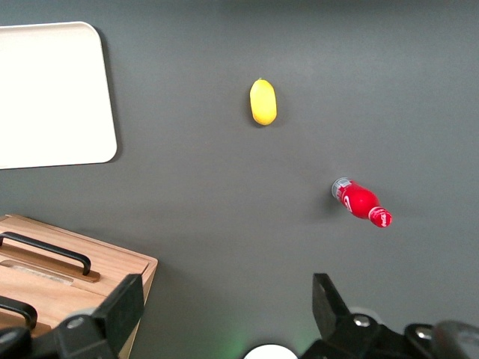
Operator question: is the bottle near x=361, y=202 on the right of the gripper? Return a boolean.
True
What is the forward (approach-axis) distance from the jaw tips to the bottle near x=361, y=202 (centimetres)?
32.1 cm
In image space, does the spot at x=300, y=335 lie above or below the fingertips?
Below
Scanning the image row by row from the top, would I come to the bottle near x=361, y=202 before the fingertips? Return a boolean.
True
